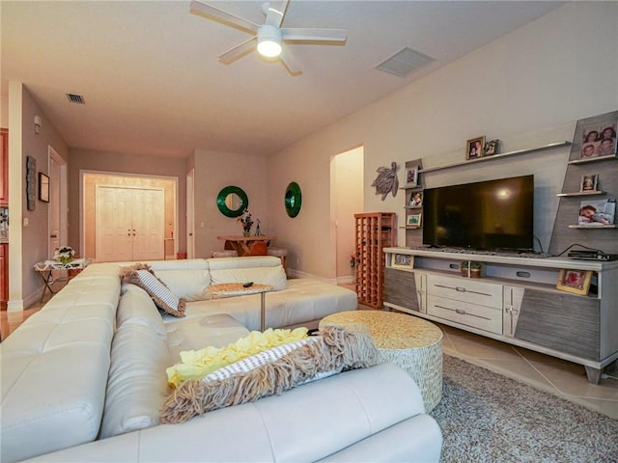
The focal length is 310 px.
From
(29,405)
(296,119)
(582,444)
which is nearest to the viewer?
(29,405)

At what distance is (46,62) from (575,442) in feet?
16.9

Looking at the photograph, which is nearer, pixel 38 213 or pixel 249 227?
pixel 38 213

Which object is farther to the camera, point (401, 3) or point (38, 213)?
point (38, 213)

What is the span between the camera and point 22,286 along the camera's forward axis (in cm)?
379

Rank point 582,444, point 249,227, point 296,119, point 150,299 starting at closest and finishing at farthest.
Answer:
point 582,444 → point 150,299 → point 296,119 → point 249,227

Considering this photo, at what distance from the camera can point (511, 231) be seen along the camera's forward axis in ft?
8.67

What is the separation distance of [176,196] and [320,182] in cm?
407

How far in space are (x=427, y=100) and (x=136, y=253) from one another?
8.25m

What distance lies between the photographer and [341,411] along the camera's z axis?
720 mm

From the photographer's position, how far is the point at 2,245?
3803 mm

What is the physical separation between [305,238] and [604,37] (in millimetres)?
4625

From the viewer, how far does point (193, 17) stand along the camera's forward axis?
8.44ft

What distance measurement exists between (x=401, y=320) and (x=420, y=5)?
2.41m

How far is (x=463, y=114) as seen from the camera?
3227 mm

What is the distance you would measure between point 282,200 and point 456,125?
4.17 m

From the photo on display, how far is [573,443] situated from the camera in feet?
4.84

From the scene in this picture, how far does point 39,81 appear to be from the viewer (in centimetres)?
362

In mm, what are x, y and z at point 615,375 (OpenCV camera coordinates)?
(2106, 992, 2139)

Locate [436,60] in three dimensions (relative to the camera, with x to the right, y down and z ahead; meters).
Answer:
(1.34, -1.79, 3.25)

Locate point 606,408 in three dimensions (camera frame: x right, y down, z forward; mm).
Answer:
(1681, 1000, 1757)

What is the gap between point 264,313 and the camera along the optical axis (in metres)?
2.46

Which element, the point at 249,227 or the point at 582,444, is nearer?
the point at 582,444
